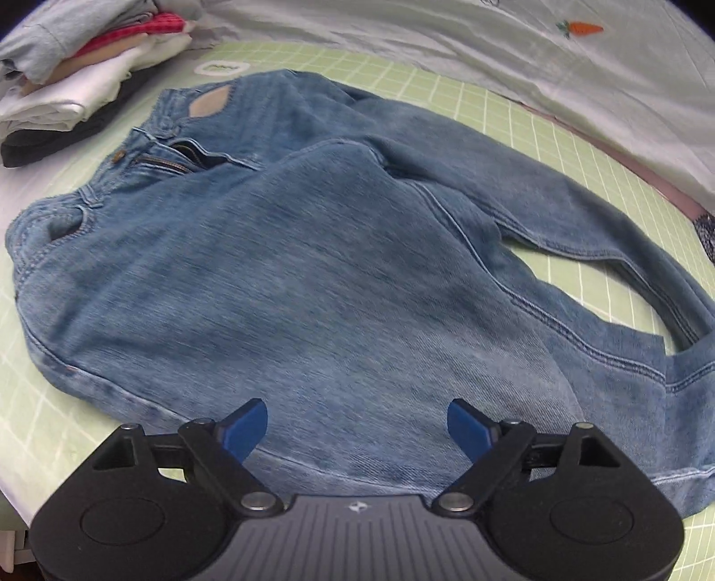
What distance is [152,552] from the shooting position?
1.60 inches

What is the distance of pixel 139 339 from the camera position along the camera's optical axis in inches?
6.05

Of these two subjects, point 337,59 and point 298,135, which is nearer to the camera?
point 298,135

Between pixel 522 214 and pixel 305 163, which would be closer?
pixel 305 163

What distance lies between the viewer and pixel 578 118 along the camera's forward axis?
365 mm

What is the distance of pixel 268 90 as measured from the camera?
25.3cm

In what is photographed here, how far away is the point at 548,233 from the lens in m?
0.260

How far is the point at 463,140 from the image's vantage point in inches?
10.64

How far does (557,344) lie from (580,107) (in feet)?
1.435

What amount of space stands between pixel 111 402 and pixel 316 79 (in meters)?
0.335

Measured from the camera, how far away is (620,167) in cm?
38.4

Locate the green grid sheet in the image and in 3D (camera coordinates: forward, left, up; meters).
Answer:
[492,112], at (0.366, -0.185, 0.302)

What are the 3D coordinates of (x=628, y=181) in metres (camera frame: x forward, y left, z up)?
(0.370, -0.437, 0.241)

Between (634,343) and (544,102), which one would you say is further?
(544,102)

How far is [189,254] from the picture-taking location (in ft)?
0.541

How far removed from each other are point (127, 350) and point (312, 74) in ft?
1.027

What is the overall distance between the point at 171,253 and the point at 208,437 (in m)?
0.124

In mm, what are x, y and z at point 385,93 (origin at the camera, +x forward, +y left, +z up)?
(348, -35, 300)
